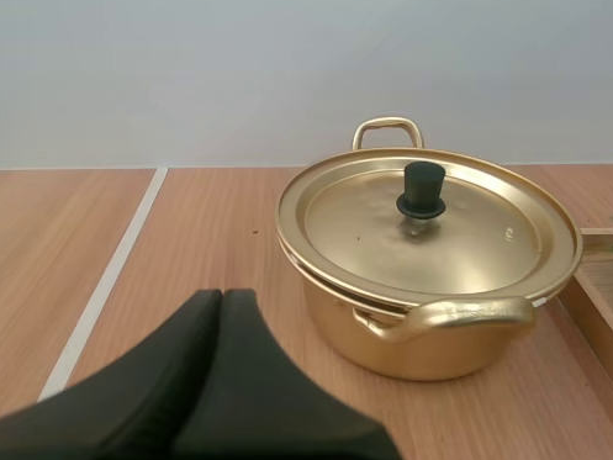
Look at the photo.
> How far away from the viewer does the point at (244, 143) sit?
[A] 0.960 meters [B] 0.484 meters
B
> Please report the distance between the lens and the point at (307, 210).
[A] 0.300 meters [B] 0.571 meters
A
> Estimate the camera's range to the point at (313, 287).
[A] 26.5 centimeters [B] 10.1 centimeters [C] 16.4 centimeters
A
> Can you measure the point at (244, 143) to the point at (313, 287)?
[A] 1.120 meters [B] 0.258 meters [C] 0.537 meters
B
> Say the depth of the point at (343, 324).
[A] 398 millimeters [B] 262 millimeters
B
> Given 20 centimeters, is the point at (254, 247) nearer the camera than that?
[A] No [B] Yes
A
